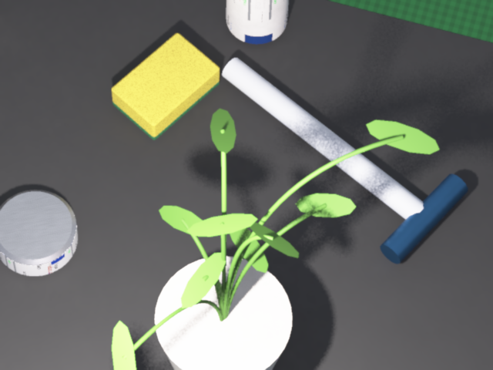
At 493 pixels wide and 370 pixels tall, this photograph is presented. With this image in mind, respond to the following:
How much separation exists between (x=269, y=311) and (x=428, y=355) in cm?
19.9

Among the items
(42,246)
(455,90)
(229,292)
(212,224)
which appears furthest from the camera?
(455,90)

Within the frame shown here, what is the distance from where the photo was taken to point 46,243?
2041 mm

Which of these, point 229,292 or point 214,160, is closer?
point 229,292

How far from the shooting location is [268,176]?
2.120m

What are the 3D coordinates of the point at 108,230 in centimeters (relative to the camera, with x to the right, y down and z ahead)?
(-14.2, 4.6, 208.8)

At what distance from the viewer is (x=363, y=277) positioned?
2.068m

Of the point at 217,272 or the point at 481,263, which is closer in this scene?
the point at 217,272

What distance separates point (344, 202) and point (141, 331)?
0.328 metres

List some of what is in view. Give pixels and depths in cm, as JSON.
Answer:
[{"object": "sponge", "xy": [166, 85], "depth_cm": 213.0}]

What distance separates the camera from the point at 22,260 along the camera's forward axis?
6.672 feet

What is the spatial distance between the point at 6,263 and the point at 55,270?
50 mm

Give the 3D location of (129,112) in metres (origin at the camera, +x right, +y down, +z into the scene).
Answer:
(-0.123, -0.076, 2.134)

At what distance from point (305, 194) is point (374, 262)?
10.4 cm

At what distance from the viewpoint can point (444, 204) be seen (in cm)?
208.1

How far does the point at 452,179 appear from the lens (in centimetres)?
209.2

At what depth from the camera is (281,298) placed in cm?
192.8

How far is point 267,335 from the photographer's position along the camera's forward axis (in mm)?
1910
